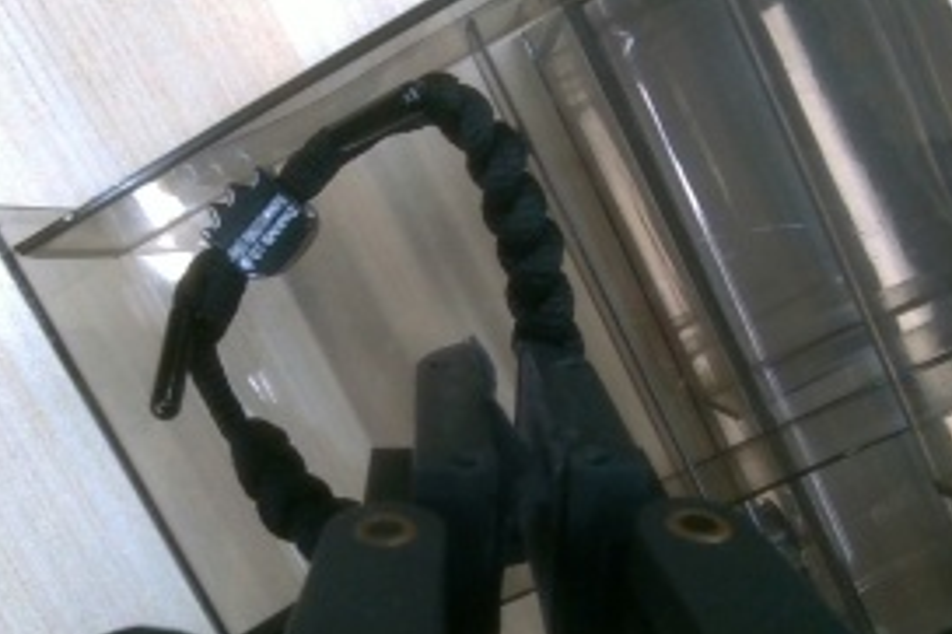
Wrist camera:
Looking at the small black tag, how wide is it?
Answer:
1.1 centimetres
